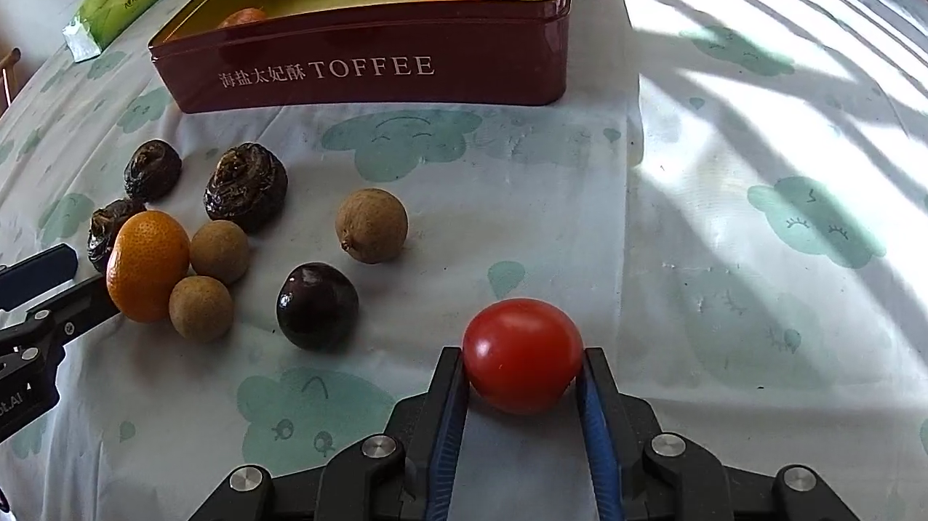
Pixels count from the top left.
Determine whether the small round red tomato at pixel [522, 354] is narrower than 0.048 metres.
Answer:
yes
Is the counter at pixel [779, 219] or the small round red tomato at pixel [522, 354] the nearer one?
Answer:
the small round red tomato
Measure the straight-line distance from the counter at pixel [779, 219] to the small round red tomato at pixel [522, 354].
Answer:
around 11.9 centimetres
